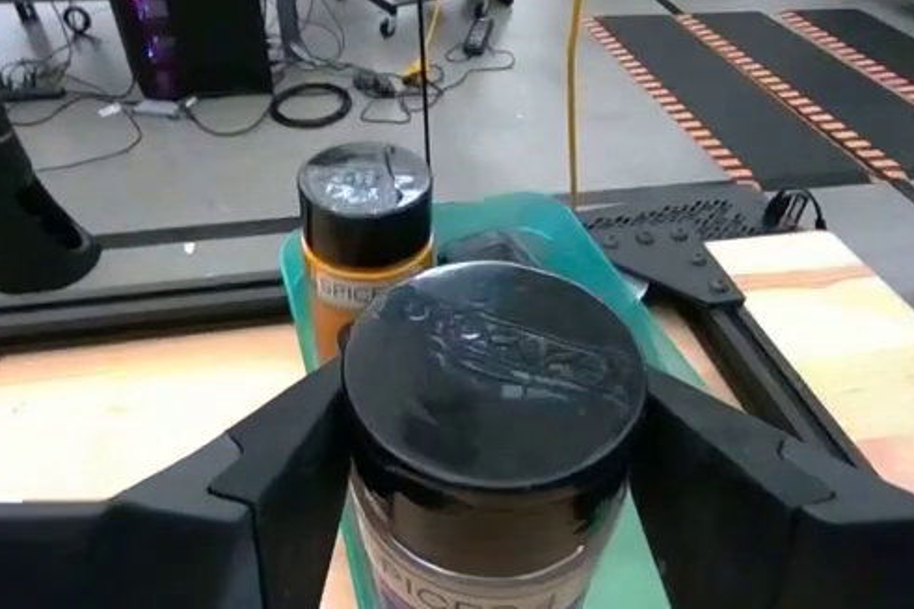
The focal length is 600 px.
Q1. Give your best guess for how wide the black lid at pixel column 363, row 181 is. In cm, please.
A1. 4.0 cm

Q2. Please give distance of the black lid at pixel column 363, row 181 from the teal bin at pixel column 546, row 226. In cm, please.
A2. 10.1 cm

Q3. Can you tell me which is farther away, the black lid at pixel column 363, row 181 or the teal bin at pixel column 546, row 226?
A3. The teal bin

